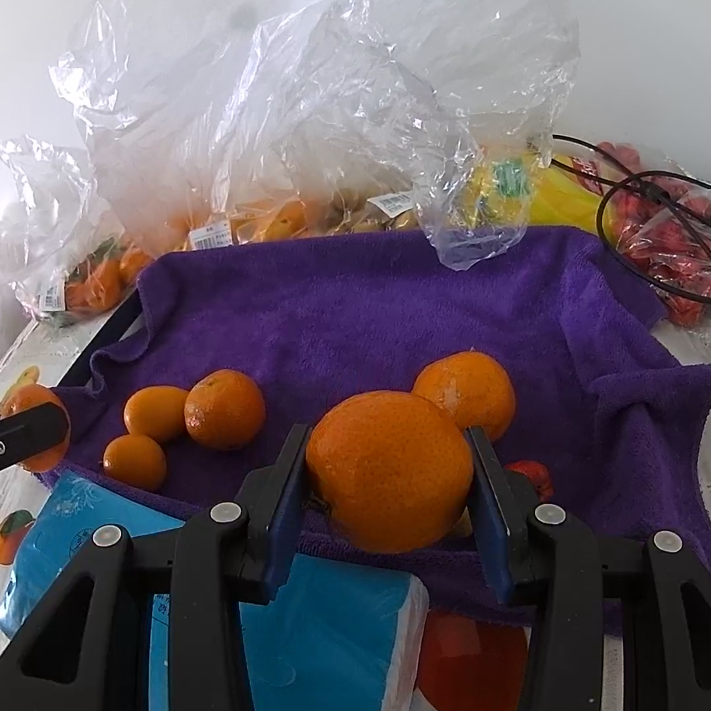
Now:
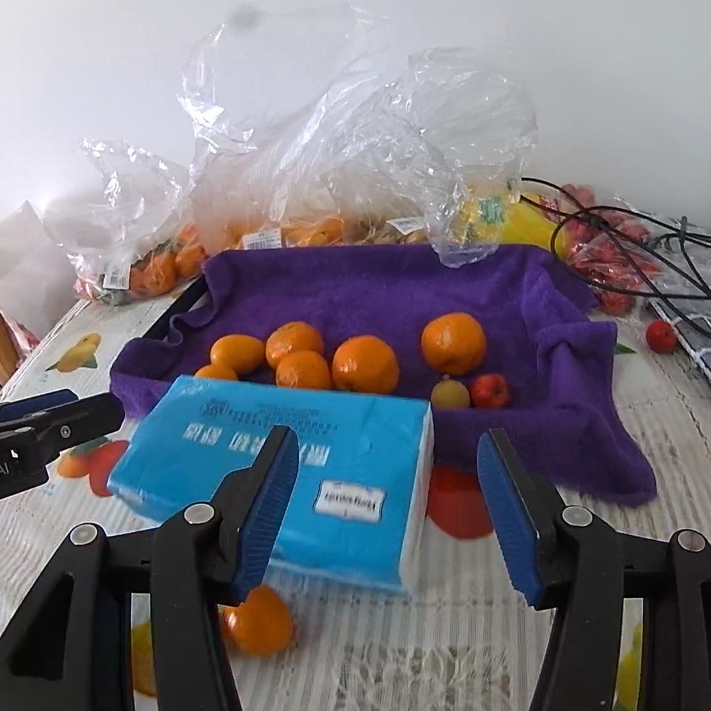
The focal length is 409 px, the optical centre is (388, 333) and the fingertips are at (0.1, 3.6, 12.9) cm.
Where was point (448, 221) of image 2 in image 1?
[450, 197]
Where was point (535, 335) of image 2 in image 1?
[590, 380]
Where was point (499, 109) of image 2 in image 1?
[516, 29]
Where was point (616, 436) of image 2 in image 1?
[703, 542]
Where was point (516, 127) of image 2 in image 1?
[546, 55]
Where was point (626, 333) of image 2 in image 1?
[704, 357]
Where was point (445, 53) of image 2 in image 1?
out of view
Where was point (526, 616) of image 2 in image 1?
out of view
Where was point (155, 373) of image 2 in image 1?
[73, 433]
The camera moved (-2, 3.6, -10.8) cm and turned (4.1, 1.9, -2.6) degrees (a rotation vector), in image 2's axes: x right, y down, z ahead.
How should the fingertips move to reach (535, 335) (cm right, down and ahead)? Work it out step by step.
Same point in image 1: (590, 380)
Lens distortion: significant, but it mostly cancels in the depth
With the camera's turn undone = (590, 380) rotated by (-4.1, -1.9, 2.6) degrees = (573, 418)
Parallax in y = 418 − 335 = 83 px
Pixels from centre = 418 − 333 = 85 px
Depth = (focal length × move down − pixels from centre × move ahead) ÷ parallax = (409 × 3.6 − 85 × (-10.8)) ÷ 83 = (1472.4 − (-918)) ÷ 83 = 2390.4 ÷ 83 = 28.8 cm
Right of the camera ≈ 10.9 cm
Down from the camera ≈ 0.2 cm
Offset = (right, down, depth) − fingertips = (10.9, 0.2, 28.8) − (0.1, 3.6, 12.9) = (10.8, -3.4, 15.9) cm
Between the fingers? no
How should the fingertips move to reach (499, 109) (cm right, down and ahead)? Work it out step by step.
Same point in image 1: (516, 29)
Lens distortion: too large to triangulate
Depth ≈ 26.0 cm
Right of the camera ≈ 8.2 cm
Down from the camera ≈ -16.4 cm
Offset = (right, down, depth) − fingertips = (8.2, -16.4, 26.0) − (0.1, 3.6, 12.9) = (8.1, -20.0, 13.1) cm
Between the fingers? no
